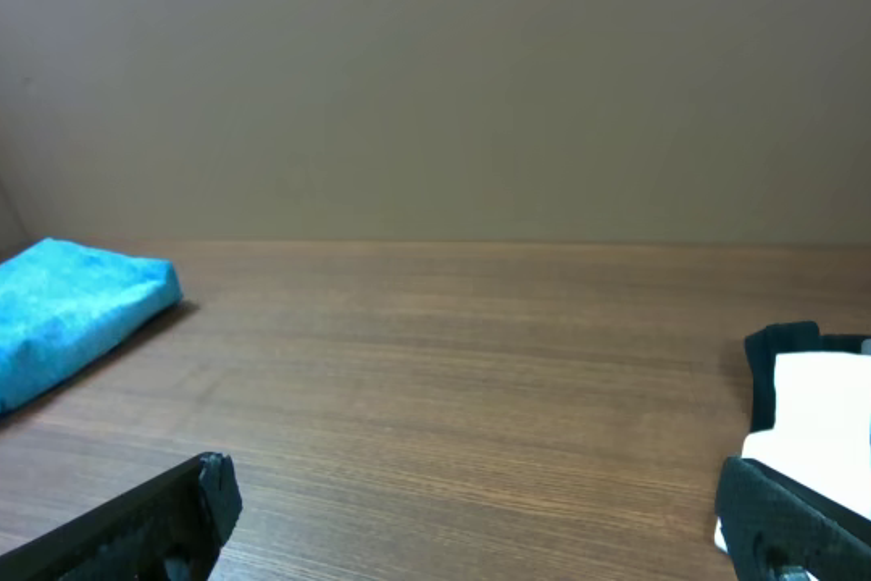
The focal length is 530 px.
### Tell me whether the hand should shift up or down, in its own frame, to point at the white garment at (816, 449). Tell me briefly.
You'd move down.

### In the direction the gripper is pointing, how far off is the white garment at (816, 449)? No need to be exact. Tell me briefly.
The white garment at (816, 449) is 150 mm ahead.

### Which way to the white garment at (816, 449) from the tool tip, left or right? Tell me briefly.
I'm going with right.

